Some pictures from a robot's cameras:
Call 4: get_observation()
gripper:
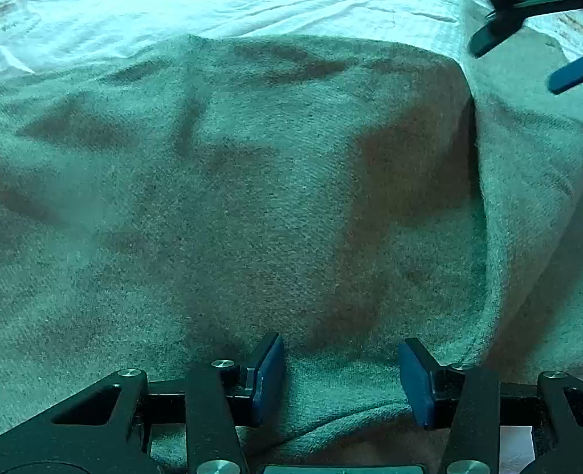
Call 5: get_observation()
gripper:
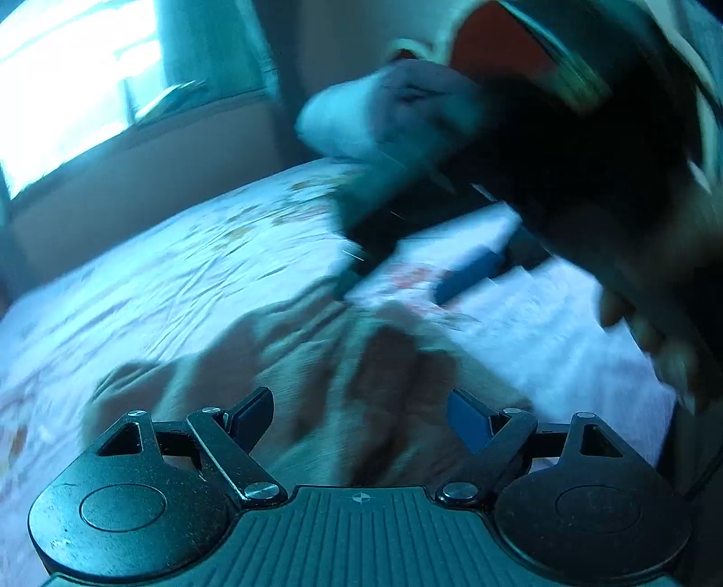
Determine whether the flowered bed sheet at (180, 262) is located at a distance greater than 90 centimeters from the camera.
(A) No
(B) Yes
A
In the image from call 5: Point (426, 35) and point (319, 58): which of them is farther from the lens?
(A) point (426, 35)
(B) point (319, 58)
B
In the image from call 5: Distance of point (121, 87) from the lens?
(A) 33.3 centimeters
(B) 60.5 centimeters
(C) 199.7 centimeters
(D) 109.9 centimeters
D
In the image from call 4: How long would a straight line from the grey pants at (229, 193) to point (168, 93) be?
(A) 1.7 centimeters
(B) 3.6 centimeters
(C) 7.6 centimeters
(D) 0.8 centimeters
C
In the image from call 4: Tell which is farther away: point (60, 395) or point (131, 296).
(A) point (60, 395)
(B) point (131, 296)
B
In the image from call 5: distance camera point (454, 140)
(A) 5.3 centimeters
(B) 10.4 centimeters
B
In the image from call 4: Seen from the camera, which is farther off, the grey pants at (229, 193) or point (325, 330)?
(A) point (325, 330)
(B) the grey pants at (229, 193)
B
